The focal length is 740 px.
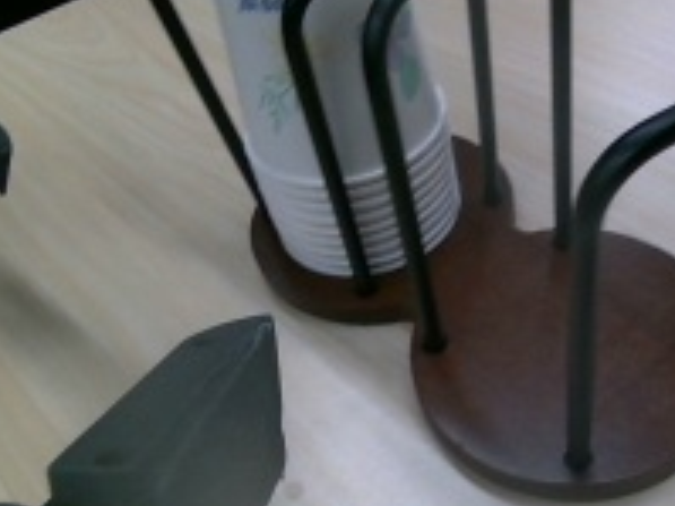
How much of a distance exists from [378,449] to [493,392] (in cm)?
4.2

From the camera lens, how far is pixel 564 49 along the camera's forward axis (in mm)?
215

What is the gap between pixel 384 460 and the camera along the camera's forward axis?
0.232 m

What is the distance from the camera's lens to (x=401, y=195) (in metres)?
0.204

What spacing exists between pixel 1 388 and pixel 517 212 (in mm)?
206

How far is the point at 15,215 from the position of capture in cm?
37.6

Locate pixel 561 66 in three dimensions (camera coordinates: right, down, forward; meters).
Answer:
(0.068, -0.057, 0.219)

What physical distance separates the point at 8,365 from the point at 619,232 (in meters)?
0.239

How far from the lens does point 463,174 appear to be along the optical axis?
0.306 m

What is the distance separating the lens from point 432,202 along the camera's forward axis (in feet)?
0.880

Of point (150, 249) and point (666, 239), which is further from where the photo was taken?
point (150, 249)

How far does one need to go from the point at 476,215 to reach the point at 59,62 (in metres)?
0.301

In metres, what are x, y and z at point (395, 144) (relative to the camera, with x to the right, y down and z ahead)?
(0.015, -0.028, 0.193)

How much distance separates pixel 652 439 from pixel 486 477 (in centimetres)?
5.1

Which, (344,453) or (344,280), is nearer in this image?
(344,453)

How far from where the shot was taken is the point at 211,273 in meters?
0.315

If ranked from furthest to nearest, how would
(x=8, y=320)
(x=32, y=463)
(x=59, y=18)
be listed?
(x=59, y=18) > (x=8, y=320) > (x=32, y=463)

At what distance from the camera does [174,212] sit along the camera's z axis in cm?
35.0

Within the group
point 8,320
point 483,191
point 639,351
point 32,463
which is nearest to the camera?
point 639,351

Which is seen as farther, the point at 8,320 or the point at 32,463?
the point at 8,320

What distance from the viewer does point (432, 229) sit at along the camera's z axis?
0.275 m

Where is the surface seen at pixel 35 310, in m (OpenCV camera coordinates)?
(-0.118, 0.024, 0.324)

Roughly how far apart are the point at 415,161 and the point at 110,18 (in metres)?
0.328
